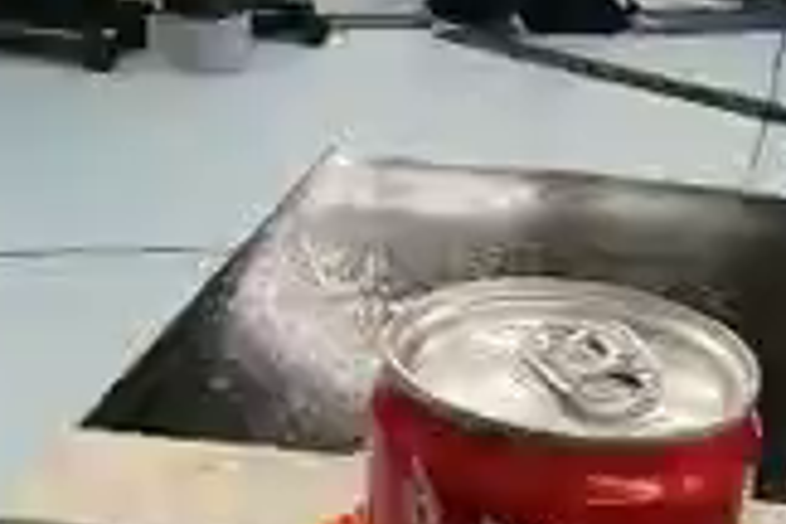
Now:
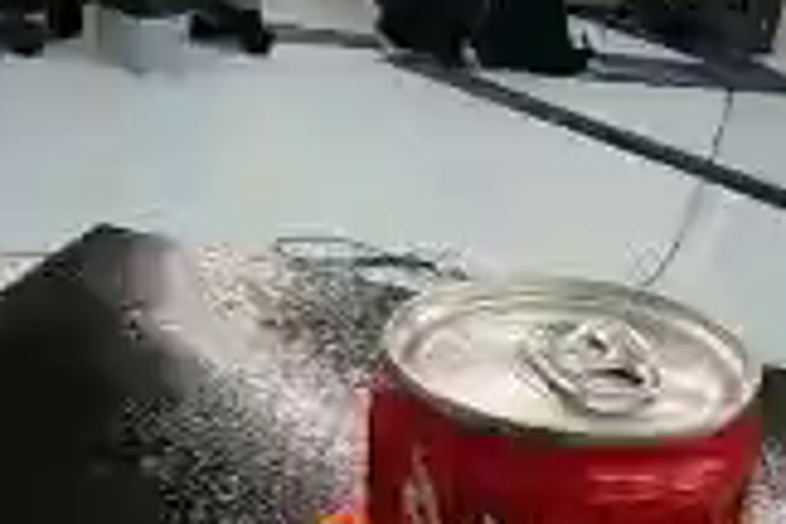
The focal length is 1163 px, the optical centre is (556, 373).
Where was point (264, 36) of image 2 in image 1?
[321, 26]
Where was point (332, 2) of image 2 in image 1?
out of view
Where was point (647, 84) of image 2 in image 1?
[696, 34]
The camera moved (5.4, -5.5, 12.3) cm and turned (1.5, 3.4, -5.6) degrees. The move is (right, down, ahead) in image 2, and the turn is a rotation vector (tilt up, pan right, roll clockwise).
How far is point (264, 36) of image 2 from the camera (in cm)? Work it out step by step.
Same point in image 1: (321, 26)
Lens distortion: small
Corrected for the turn = (321, 26) rotated by (-1.5, -3.4, 5.6) degrees = (284, 30)
Disparity in x = 284 - 264 = 20 px
Pixels from centre = 284 - 556 = -272 px
Depth = (focal length * move right - pixels from centre * move ahead) / disparity = (1163 * 5.4 - (-272) * 12.3) / 20 = (6280.2 - (-3345.6)) / 20 = 9625.8 / 20 = 481.3 cm
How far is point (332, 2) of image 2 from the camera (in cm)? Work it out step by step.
Same point in image 1: out of view, so can't triangulate
Depth ≈ 646.6 cm
